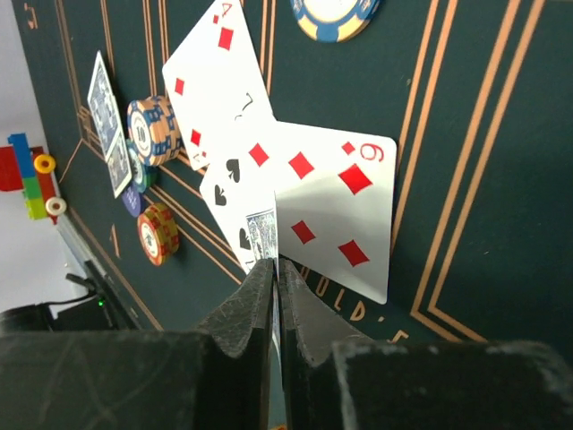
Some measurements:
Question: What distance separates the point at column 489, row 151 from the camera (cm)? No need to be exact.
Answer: Approximately 10 centimeters.

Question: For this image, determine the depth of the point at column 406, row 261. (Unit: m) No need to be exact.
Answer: I'd estimate 0.13 meters.

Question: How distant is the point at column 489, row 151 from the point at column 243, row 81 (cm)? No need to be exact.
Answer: 11 centimeters

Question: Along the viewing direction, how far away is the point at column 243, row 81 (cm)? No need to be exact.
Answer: 17 centimeters or so.

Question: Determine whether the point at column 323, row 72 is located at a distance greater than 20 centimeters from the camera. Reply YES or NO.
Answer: NO

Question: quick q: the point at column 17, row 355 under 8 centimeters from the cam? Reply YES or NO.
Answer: YES

